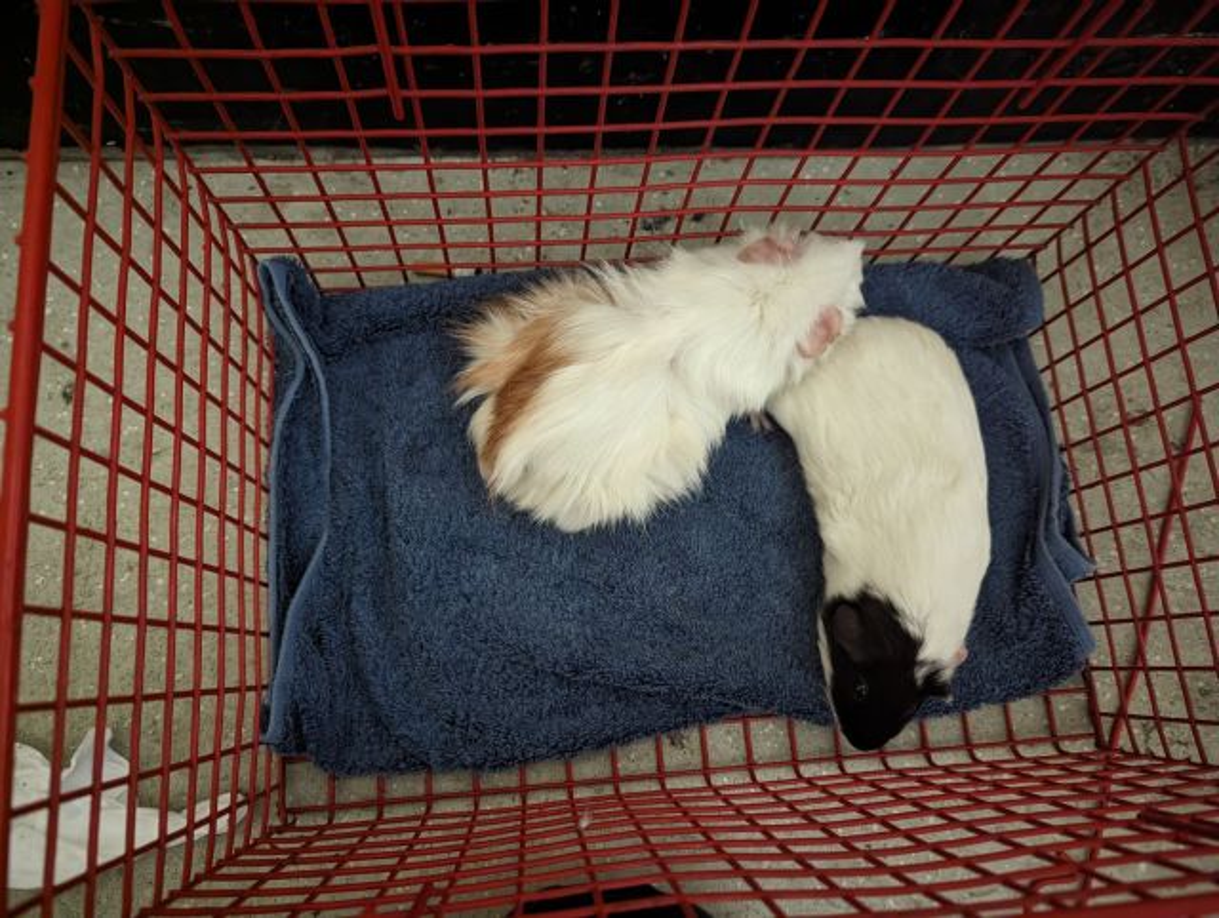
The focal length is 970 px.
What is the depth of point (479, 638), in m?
0.556
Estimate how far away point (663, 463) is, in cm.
52.0
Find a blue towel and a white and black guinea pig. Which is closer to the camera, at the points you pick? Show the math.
Blue towel: at (597, 604), depth ≈ 56.7 cm
White and black guinea pig: at (892, 517), depth ≈ 51.1 cm
Comparison: 51.1 < 56.7
Answer: white and black guinea pig
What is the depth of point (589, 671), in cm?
56.0
